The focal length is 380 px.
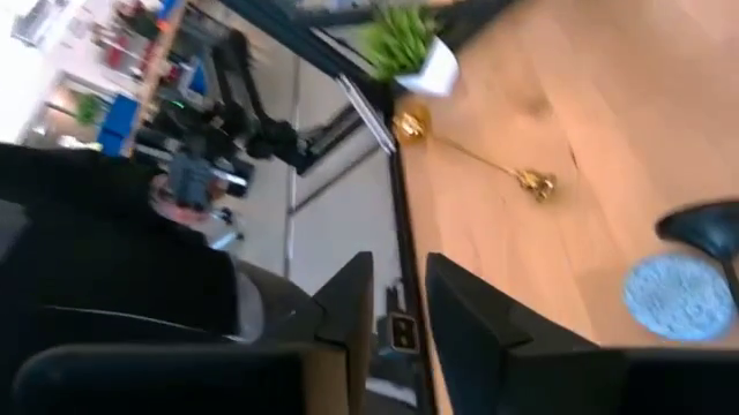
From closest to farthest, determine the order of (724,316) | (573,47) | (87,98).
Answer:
(724,316), (573,47), (87,98)

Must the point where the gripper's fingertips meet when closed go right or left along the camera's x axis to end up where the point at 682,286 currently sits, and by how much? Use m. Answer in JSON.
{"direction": "right", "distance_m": 0.215}

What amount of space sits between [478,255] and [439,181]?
13.4cm

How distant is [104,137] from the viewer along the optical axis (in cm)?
283.1

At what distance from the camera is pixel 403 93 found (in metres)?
0.679

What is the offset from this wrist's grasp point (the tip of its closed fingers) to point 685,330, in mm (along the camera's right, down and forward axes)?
(211, 68, 150)

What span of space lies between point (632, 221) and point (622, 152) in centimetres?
7.3

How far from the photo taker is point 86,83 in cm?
395.5

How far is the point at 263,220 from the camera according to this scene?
2.959m

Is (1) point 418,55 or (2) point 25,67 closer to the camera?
(1) point 418,55

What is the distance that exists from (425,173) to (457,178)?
66 mm

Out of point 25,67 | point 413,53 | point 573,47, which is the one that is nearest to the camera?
point 573,47

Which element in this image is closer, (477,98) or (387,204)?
(477,98)

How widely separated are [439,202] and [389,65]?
0.694 feet

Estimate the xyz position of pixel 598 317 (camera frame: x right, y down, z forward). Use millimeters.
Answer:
(207, 100, 334)

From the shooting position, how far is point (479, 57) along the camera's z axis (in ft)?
1.844

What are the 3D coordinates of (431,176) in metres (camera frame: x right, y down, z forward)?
(0.093, -0.043, 0.555)

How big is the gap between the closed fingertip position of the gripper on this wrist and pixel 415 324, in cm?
38.3

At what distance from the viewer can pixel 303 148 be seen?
0.828 metres

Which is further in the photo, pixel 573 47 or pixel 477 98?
pixel 477 98

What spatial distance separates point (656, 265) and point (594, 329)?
0.085m

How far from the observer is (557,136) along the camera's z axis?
1.392ft

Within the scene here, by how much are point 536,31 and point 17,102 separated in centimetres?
502.6

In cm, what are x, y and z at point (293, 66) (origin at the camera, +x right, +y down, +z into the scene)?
(-70.9, -133.6, 357.1)

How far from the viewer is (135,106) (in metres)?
3.102

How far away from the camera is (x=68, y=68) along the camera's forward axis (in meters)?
3.889

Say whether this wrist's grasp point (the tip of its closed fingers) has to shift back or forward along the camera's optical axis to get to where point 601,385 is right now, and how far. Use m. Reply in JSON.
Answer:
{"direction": "back", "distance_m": 0.070}
